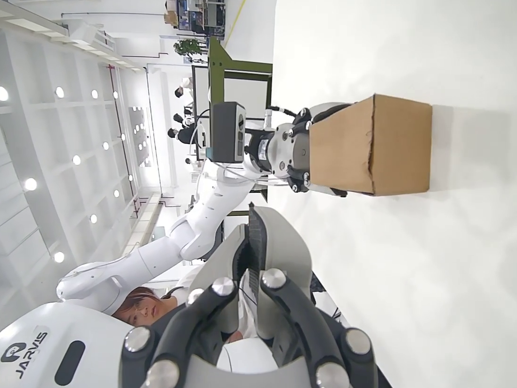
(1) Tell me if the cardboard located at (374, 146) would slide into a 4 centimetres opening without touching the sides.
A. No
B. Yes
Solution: A
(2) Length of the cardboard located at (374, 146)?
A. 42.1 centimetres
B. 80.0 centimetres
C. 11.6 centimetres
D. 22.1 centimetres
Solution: C
